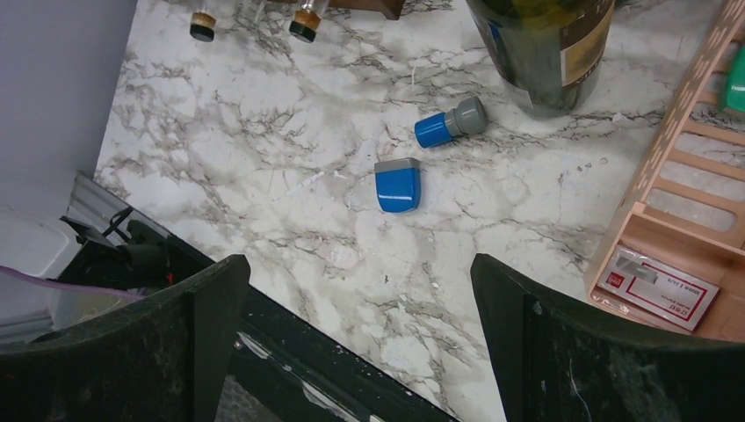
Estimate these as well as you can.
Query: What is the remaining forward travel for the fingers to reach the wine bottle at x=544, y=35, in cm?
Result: Around 10.9 centimetres to go.
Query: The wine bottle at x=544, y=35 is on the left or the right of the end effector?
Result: Looks like right.
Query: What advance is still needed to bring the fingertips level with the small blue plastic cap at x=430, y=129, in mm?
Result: Roughly 211 millimetres ahead of the tips.
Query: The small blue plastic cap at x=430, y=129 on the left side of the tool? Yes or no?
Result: no
